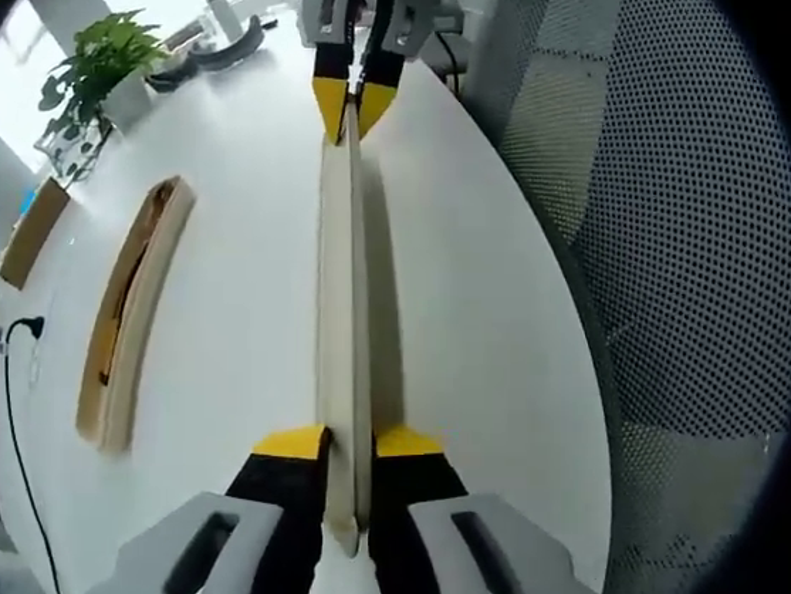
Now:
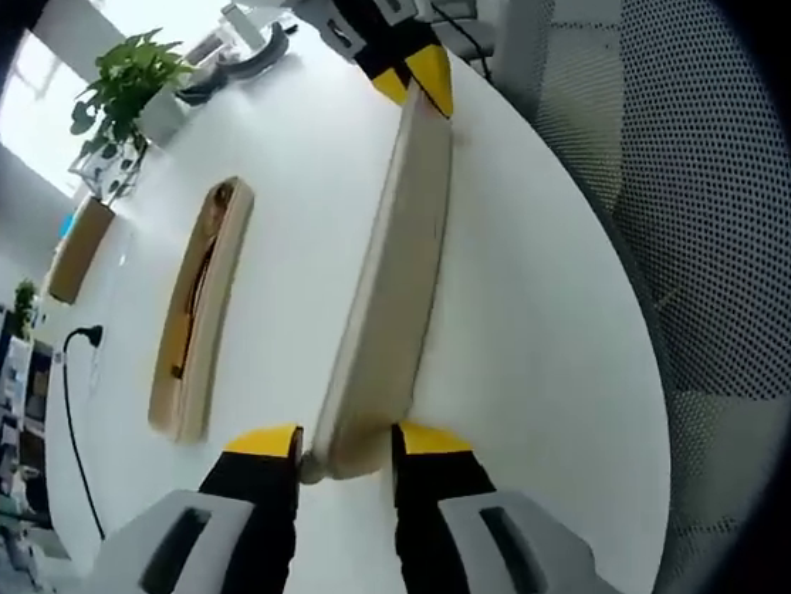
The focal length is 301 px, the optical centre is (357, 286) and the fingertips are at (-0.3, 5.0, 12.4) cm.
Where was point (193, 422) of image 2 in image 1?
[117, 432]
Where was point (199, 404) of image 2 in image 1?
[124, 413]
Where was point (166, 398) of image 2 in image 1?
[93, 405]
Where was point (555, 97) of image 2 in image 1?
[525, 120]
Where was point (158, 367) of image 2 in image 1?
[86, 372]
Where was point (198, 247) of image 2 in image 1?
[132, 249]
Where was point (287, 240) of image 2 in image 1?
[218, 251]
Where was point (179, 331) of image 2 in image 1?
[106, 337]
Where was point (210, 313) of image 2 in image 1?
[138, 319]
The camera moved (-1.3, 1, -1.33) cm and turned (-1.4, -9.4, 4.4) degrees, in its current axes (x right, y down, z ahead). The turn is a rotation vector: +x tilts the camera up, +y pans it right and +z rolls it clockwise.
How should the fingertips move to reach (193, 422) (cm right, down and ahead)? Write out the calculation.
Same point in image 1: (117, 432)
Lens distortion: too large to triangulate
Depth by eye ≈ 17.8 cm
Right of the camera ≈ -11.9 cm
Down from the camera ≈ 9.9 cm
Offset = (right, down, depth) − fingertips = (-11.9, 9.9, 17.8) − (-0.3, 5.0, 12.4) = (-11.6, 4.9, 5.4) cm
Would the fingertips close on that exact spot? no
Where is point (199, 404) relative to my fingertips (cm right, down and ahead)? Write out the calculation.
Same point in image 1: (124, 413)
Lens distortion: too large to triangulate
Depth by eye ≈ 18.5 cm
Right of the camera ≈ -11.5 cm
Down from the camera ≈ 8.6 cm
Offset = (right, down, depth) − fingertips = (-11.5, 8.6, 18.5) − (-0.3, 5.0, 12.4) = (-11.2, 3.6, 6.1) cm
Would the fingertips close on that exact spot? no
